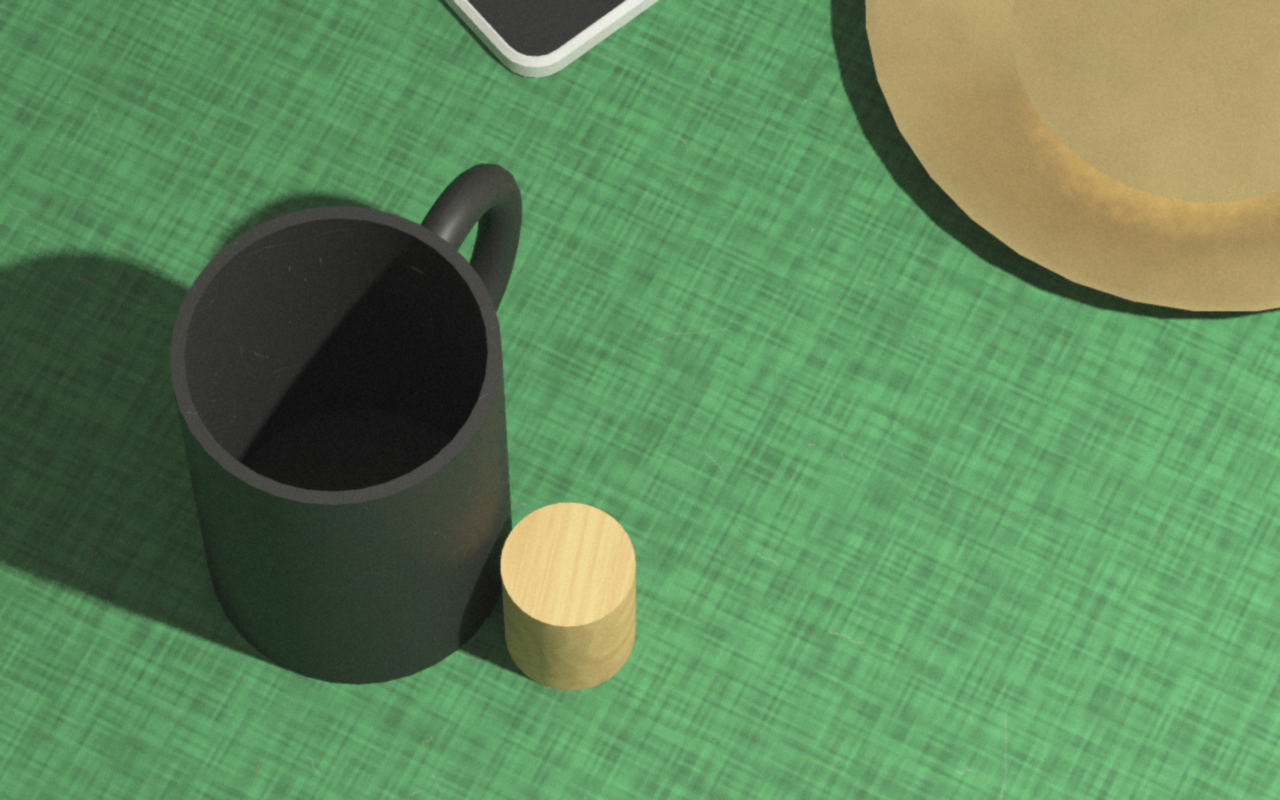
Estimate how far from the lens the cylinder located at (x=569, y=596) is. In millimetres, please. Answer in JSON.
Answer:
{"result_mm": 1109}
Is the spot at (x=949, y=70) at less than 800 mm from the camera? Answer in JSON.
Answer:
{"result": false}
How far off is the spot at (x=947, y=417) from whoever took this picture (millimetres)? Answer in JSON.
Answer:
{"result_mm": 1169}
